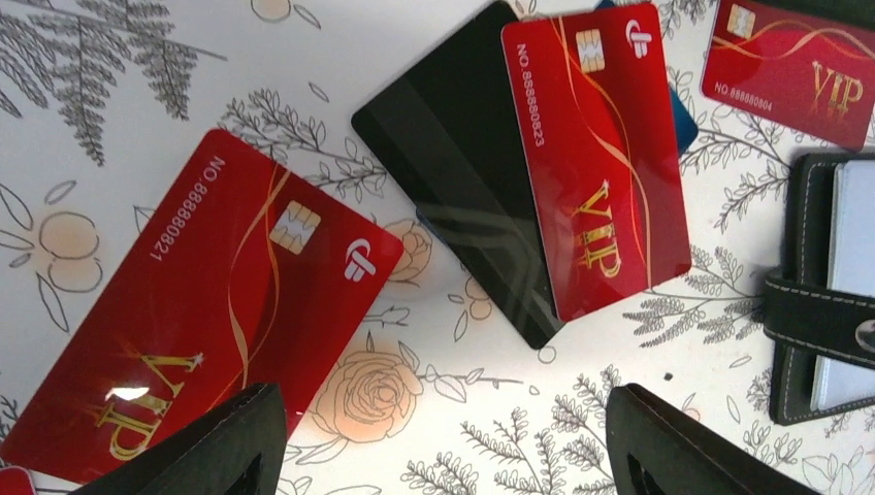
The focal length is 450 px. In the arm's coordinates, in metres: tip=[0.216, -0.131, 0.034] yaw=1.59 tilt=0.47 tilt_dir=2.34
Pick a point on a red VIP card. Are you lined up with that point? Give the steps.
Red VIP card: at (245, 286)
Going straight down, the gripper lands at: (410, 359)
Gap right in the picture ≈ -0.041 m
Gap up in the picture ≈ 0.025 m
Picture right, in the arm's axes = (cos(yaw), sin(yaw)) = (cos(1.59), sin(1.59)) = (-0.019, 1.000)
Picture up, in the arm's axes = (-sin(yaw), cos(yaw)) = (-1.000, -0.019)
Move = gap right × picture right + gap up × picture up = -0.041 × (-0.019, 1.000) + 0.025 × (-1.000, -0.019) = (-0.024, -0.041) m
New position = tip + move = (0.216, -0.131) + (-0.024, -0.041) = (0.192, -0.172) m
Distance to move = √((-0.024)² + (-0.041)²) = 0.048 m
Lined up (within 0.02 m)? 0.048 ≥ 0.02, so no
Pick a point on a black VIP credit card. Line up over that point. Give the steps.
Black VIP credit card: at (435, 126)
Going straight down, the gripper lands at: (410, 359)
Gap right in the picture ≈ 0.007 m
Gap up in the picture ≈ 0.063 m
Picture right, in the arm's axes = (cos(yaw), sin(yaw)) = (cos(1.59), sin(1.59)) = (-0.019, 1.000)
Picture up, in the arm's axes = (-sin(yaw), cos(yaw)) = (-1.000, -0.019)
Move = gap right × picture right + gap up × picture up = 0.007 × (-0.019, 1.000) + 0.063 × (-1.000, -0.019) = (-0.063, 0.006) m
New position = tip + move = (0.216, -0.131) + (-0.063, 0.006) = (0.153, -0.125) m
Distance to move = √((-0.063)² + 0.006²) = 0.063 m
Already lined up (within 0.02 m)? 0.063 ≥ 0.02, so no
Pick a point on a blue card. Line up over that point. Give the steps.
Blue card: at (684, 124)
Going straight down, the gripper lands at: (410, 359)
Gap right in the picture ≈ 0.092 m
Gap up in the picture ≈ 0.066 m
Picture right, in the arm's axes = (cos(yaw), sin(yaw)) = (cos(1.59), sin(1.59)) = (-0.019, 1.000)
Picture up, in the arm's axes = (-sin(yaw), cos(yaw)) = (-1.000, -0.019)
Move = gap right × picture right + gap up × picture up = 0.092 × (-0.019, 1.000) + 0.066 × (-1.000, -0.019) = (-0.068, 0.091) m
New position = tip + move = (0.216, -0.131) + (-0.068, 0.091) = (0.148, -0.040) m
Distance to move = √((-0.068)² + 0.091²) = 0.114 m
Already lined up (within 0.02 m)? 0.114 ≥ 0.02, so no
